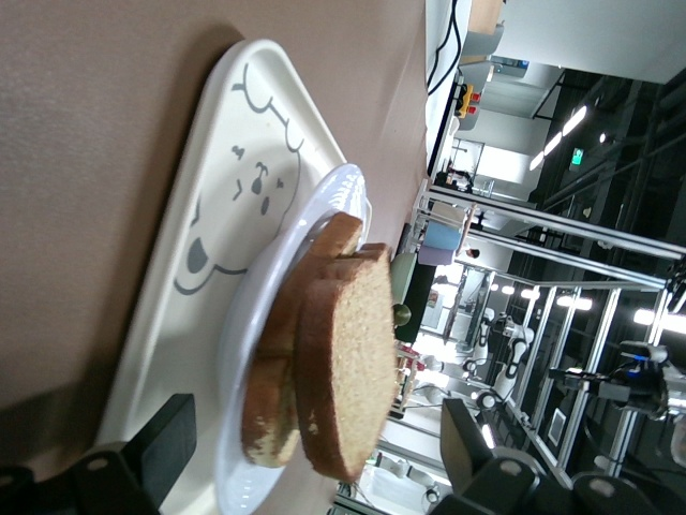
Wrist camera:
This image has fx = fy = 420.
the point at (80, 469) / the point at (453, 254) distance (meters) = 1.26
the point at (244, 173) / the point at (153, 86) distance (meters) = 0.07
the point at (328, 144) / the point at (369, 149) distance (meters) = 0.18
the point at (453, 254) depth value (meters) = 1.29
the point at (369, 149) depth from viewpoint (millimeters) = 455
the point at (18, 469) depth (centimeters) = 10
